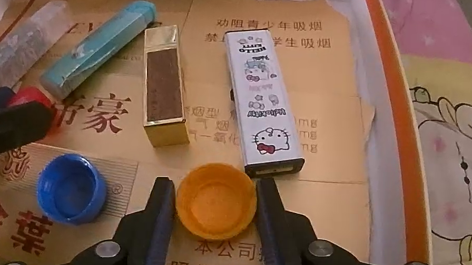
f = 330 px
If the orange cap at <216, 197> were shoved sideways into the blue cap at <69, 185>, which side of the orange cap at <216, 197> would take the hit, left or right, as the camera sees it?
left
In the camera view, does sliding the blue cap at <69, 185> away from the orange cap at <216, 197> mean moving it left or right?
left
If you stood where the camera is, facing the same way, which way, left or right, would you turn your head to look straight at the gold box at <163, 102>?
left
